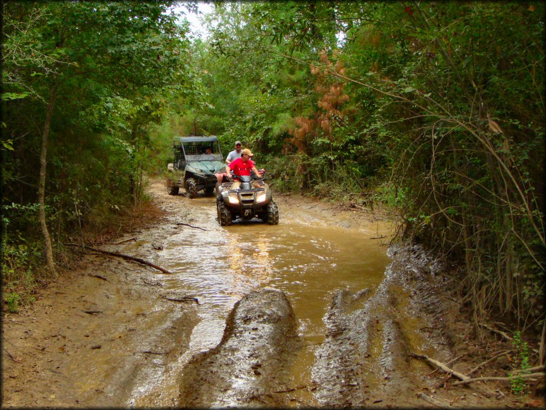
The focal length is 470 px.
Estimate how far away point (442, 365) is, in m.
3.71
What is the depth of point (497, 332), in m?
3.86
